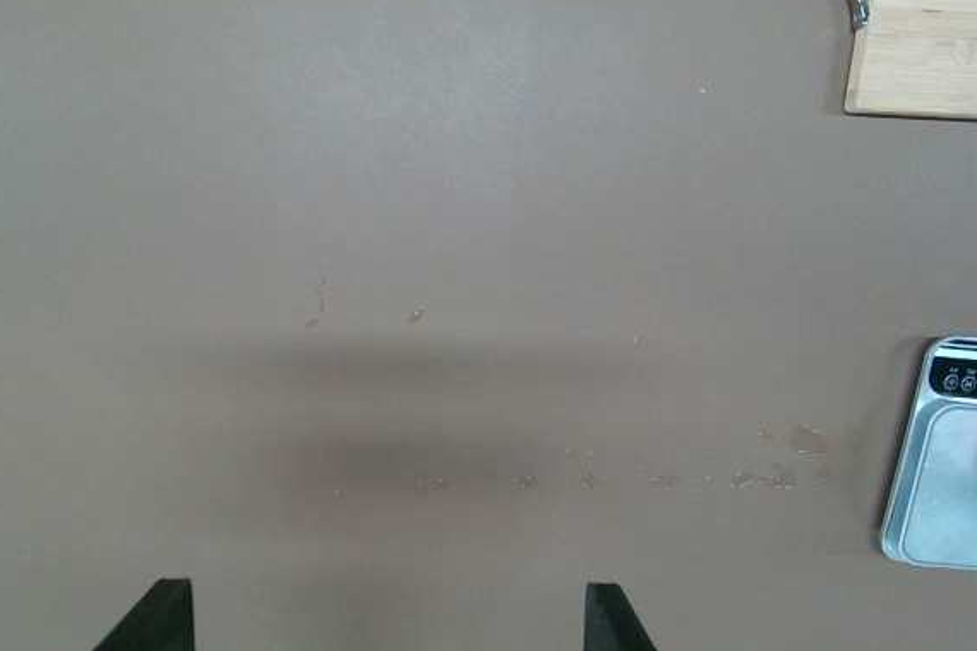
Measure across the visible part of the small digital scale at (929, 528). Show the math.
Actual size ≈ 18.7 cm
Opposite edges: (929, 348), (929, 566)
Size in the image = 566 − 348 = 218 px
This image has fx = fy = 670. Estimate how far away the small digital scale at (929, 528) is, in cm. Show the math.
Distance = focal length × actual size ÷ size in the image = 670 × 18.7 ÷ 218 = 57.5 cm
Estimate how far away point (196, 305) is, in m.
0.548
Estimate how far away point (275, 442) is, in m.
0.574
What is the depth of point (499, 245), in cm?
53.7
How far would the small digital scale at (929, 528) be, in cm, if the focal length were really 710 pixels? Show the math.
Distance = focal length × actual size ÷ size in the image = 710 × 18.7 ÷ 218 = 60.9 cm
